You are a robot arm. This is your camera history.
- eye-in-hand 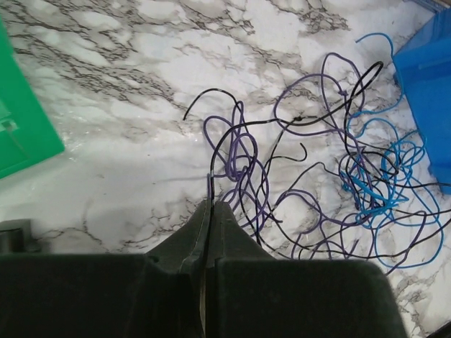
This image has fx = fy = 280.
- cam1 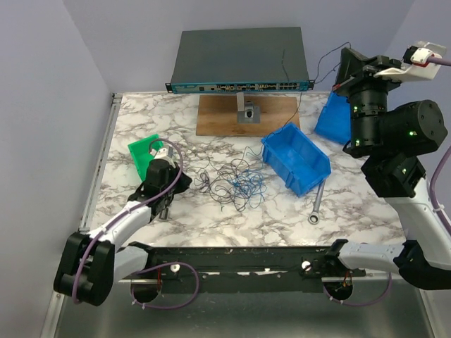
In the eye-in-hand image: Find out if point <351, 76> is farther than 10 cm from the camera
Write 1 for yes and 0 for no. 1
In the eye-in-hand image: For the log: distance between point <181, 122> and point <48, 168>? roughly 8.6 cm
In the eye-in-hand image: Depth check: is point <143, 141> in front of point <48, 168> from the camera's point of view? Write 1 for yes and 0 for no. 0
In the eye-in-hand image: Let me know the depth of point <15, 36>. roughly 15.1 cm
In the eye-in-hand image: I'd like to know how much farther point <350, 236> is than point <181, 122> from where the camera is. roughly 9.1 cm
